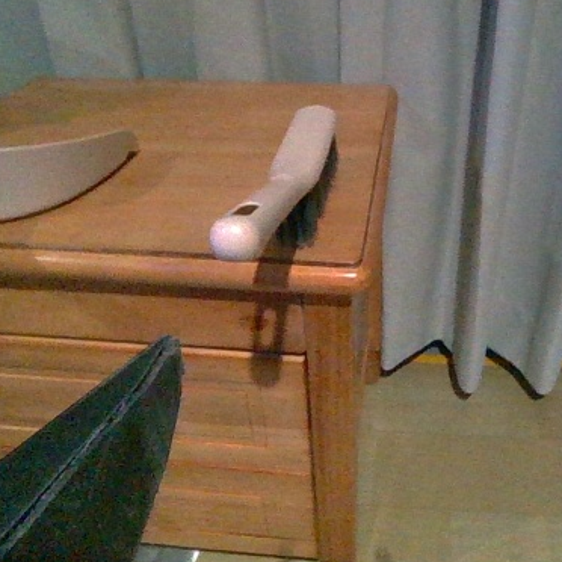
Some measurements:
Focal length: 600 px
**Question:** Left/right offset of the brush near (247, 221) with respect to the end effector? Use a full sentence.
**Answer:** The horizontal offset in the image from the tool tip to the brush near (247, 221) is 2.9 inches left.

**Question:** Estimate how much forward motion is left before the fingertips come level with the brush near (247, 221). Use a full sentence.
**Answer:** Measured along the approach axis, the fingertips are short of the brush near (247, 221) by 7.6 inches.

